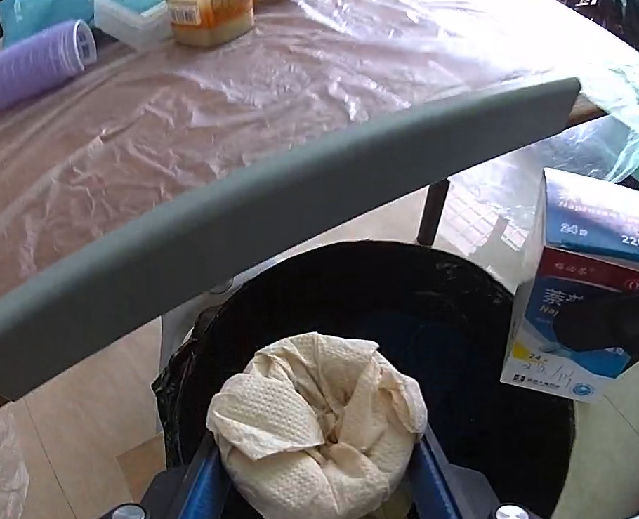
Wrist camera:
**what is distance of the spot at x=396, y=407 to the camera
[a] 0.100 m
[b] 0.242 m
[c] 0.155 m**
a

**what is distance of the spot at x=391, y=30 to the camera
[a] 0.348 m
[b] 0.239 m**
b

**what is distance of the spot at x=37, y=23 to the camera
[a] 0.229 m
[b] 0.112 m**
a

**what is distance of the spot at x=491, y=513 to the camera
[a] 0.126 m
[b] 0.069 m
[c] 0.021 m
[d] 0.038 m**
b

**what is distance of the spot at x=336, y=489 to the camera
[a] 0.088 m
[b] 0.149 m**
a

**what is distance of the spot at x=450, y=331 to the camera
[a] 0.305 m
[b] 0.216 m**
a

